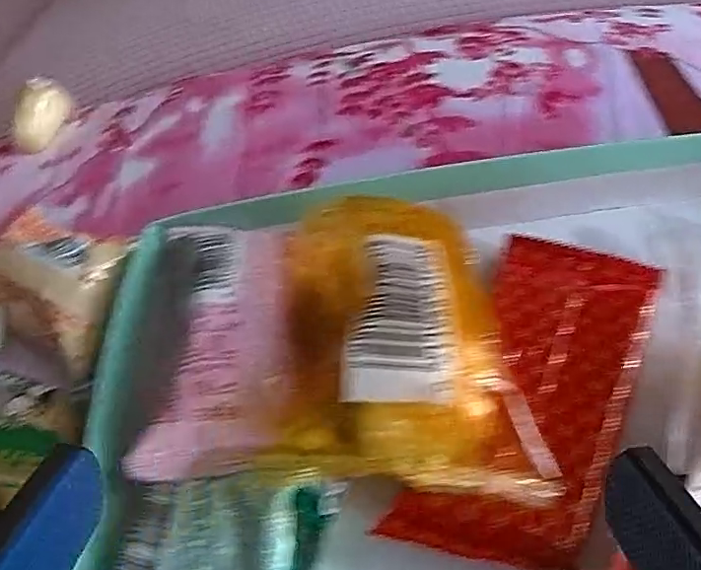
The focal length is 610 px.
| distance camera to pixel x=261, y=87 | 327mm |
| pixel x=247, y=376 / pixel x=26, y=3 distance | 767mm |
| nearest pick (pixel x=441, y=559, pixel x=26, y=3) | Pixel x=441, y=559 |
